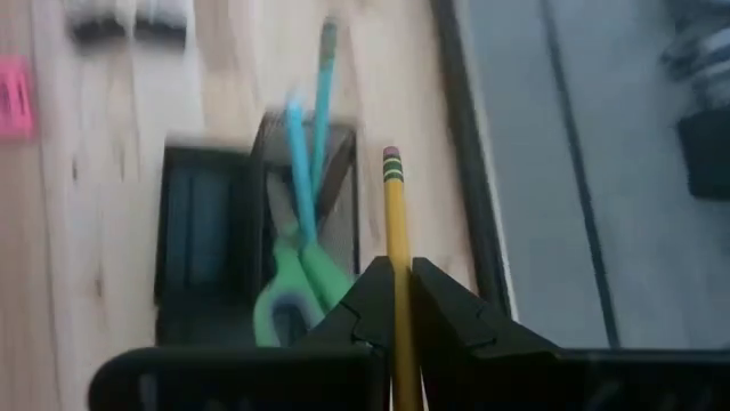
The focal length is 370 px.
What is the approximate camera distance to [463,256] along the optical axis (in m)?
0.351

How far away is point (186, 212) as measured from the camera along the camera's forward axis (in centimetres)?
25.6

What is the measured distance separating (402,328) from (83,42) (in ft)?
0.962

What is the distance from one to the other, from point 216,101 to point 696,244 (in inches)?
101.25

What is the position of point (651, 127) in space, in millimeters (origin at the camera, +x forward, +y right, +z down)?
(1954, 1535, -427)

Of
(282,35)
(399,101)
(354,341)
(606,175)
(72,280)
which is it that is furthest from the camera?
(606,175)

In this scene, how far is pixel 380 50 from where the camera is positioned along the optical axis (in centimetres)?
34.4

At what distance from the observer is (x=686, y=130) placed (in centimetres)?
194.3

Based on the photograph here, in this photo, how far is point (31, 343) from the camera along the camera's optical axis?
0.217 m

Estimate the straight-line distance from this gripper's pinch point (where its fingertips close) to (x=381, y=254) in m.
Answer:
0.209

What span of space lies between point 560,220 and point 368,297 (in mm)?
1743

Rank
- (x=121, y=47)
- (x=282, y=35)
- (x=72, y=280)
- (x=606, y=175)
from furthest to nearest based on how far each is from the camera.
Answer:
1. (x=606, y=175)
2. (x=282, y=35)
3. (x=121, y=47)
4. (x=72, y=280)

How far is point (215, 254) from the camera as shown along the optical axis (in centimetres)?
25.9

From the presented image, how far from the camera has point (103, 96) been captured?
9.80 inches

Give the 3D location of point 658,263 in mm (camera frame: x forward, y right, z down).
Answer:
(1837, 1478, 283)

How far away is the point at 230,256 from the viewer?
0.861ft

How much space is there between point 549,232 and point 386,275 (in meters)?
1.667

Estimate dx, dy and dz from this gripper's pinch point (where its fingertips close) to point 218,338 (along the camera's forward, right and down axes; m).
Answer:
(0.140, -0.111, 0.071)

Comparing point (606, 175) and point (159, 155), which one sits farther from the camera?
point (606, 175)

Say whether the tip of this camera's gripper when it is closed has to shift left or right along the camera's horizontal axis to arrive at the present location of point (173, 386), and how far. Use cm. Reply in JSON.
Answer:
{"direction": "left", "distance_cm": 2.9}

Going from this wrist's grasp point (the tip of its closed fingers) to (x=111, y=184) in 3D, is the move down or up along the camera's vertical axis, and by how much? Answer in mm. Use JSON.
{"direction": "up", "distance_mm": 34}

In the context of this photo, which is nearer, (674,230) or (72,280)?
(72,280)

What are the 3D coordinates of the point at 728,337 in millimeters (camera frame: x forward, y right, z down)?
(1999, 1983, 712)

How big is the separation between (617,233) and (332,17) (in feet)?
6.205

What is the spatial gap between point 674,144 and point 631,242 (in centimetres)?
70.7

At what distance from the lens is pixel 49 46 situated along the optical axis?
24.0 cm

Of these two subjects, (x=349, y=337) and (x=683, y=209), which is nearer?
(x=349, y=337)
